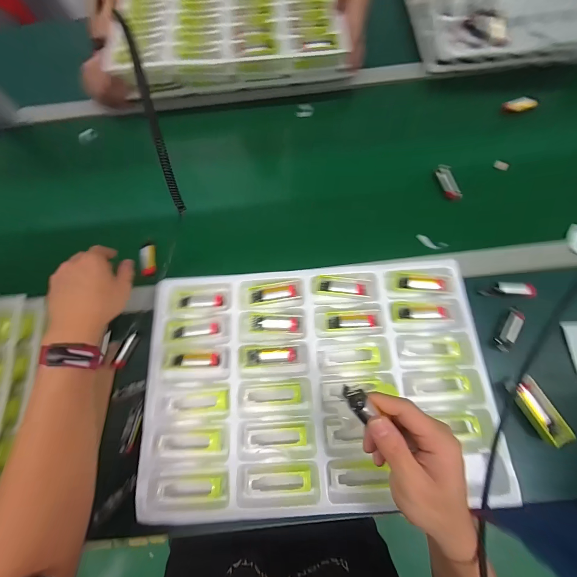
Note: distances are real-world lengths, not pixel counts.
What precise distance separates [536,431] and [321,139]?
953 mm

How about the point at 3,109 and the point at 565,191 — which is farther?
the point at 3,109

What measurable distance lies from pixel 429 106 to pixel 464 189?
10.09 inches

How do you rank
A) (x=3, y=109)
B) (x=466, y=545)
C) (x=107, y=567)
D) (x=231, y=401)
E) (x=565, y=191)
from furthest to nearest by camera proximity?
(x=107, y=567), (x=3, y=109), (x=565, y=191), (x=231, y=401), (x=466, y=545)

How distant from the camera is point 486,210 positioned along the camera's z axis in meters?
0.67

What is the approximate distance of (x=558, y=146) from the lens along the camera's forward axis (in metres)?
0.53

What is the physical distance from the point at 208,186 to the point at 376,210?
23.93 inches

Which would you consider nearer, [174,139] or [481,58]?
[481,58]

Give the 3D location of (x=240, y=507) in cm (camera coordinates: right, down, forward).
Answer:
(-5.8, 26.3, 34.6)

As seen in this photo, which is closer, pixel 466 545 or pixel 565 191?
pixel 466 545

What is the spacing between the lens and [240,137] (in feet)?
3.28

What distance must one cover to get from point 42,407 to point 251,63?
0.63 m

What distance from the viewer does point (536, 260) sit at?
38.2 cm

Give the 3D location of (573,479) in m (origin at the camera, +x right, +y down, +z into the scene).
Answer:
(0.406, 0.272, 0.410)

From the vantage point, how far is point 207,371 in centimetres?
41.0

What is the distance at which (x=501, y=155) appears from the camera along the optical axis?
63.5cm

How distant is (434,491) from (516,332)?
0.955ft

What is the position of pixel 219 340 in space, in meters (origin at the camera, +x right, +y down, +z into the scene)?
(-0.101, 0.076, 0.422)

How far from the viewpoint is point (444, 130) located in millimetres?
758

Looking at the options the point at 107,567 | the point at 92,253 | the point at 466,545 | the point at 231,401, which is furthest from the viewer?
the point at 107,567

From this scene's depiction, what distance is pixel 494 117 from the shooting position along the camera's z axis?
65.2cm

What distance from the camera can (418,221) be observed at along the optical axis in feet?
2.80

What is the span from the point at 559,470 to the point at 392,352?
1.033 feet
